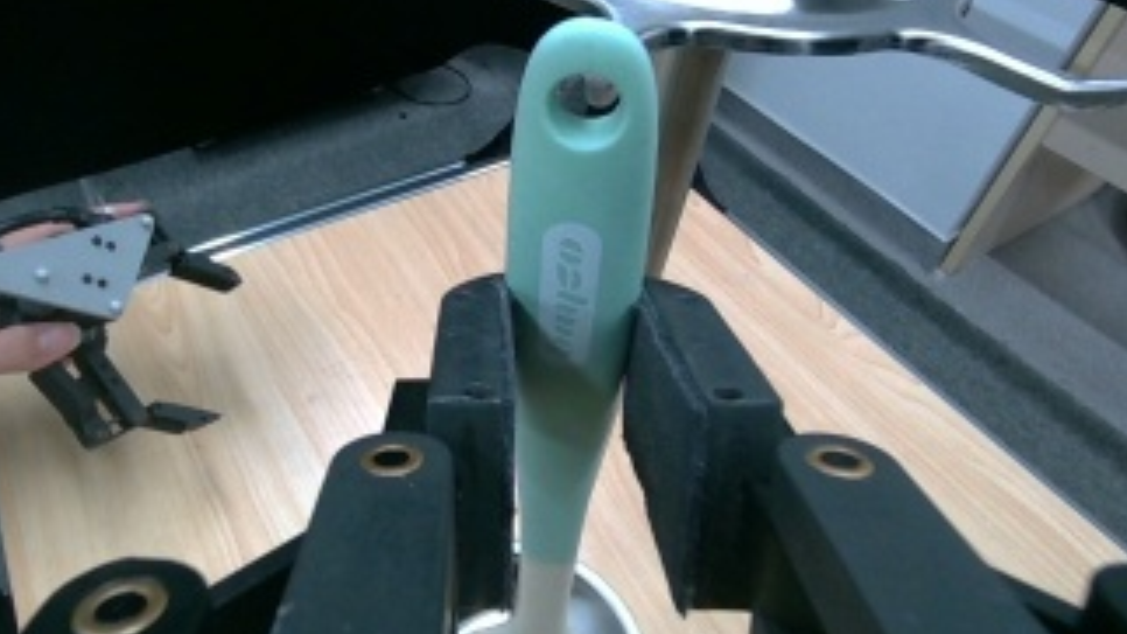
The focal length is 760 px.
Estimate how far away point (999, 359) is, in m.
1.395
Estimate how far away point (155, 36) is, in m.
1.425
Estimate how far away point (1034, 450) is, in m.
1.262
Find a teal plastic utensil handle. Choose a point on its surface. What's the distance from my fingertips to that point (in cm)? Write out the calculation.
Where the fingertips would meet: pixel (562, 334), depth ~ 11.2 cm
Teal plastic utensil handle: pixel (582, 159), depth ~ 8.7 cm
Forward = object depth - fingertip depth = 8.7 - 11.2 = -2.5 cm
Right of the fingertips ~ 0.0 cm
Down from the fingertips ~ -2.1 cm
Total distance = sqrt(forward**2 + right**2 + down**2) = sqrt((-2.5)**2 + 0.0**2 + (-2.1)**2) = 3.3 cm
